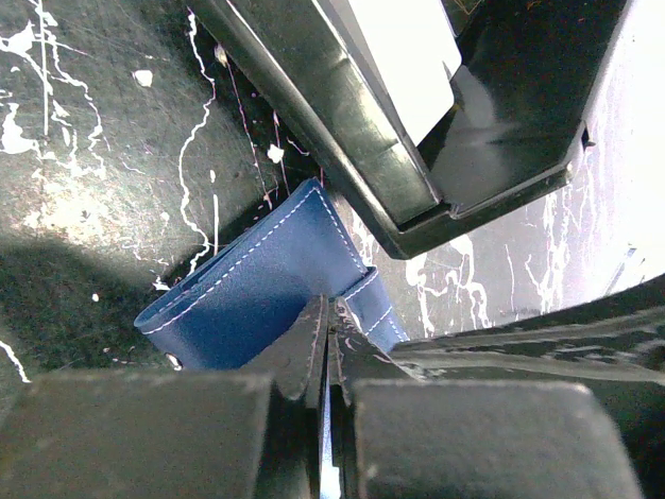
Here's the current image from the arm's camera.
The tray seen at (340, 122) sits 4.8 inches from the camera.
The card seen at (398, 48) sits 6.1 inches from the camera.
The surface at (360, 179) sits 5.3 inches from the camera.
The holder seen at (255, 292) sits 5.1 inches from the camera.
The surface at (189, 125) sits 5.0 inches from the camera.
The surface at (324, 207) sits 5.8 inches from the camera.
